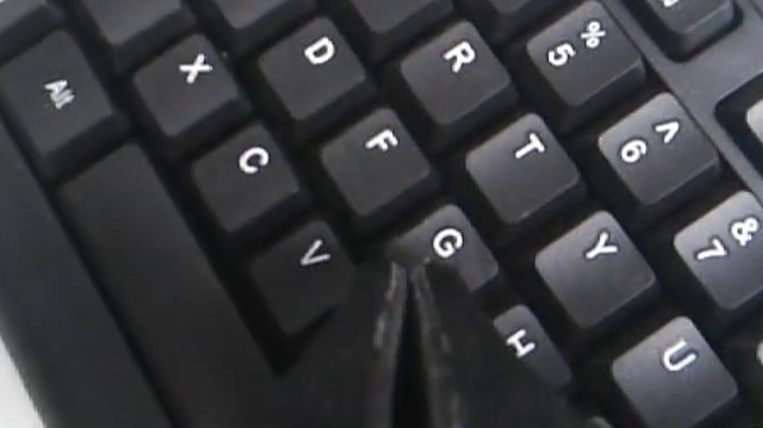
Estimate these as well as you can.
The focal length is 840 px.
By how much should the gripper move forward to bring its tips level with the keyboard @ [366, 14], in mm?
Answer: approximately 37 millimetres
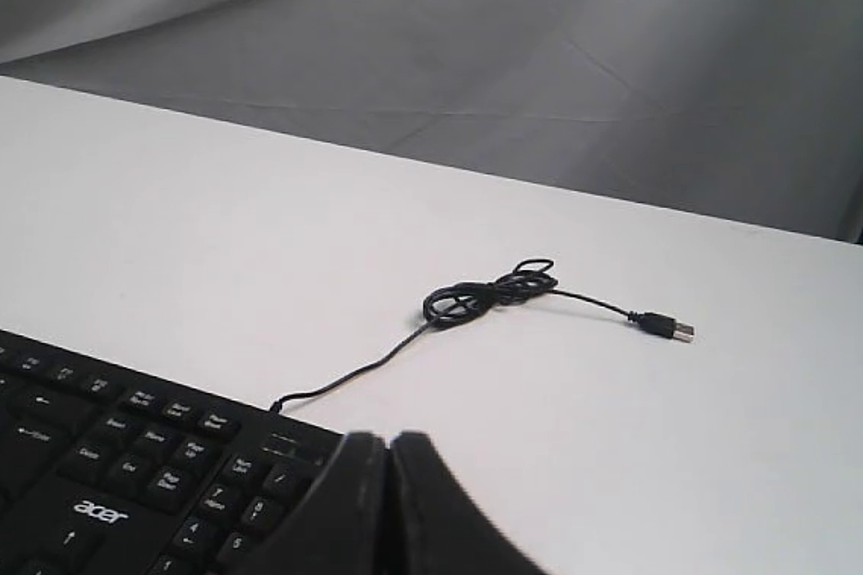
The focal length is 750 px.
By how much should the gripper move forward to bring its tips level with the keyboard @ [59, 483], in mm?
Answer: approximately 166 millimetres
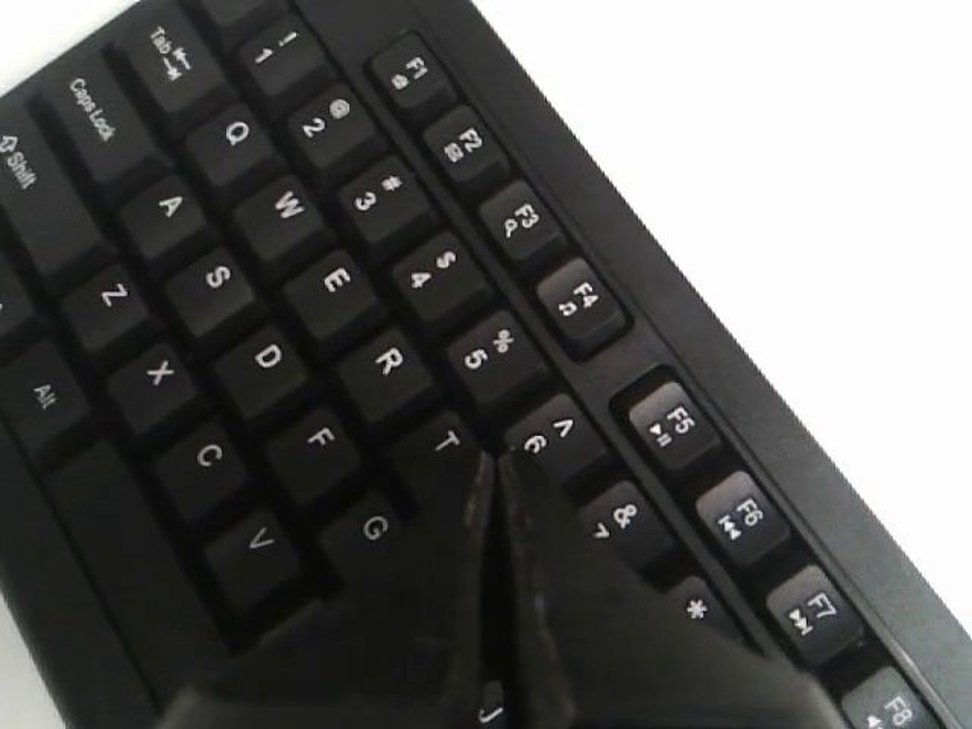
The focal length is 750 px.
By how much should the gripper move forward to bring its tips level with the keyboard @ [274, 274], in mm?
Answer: approximately 41 millimetres
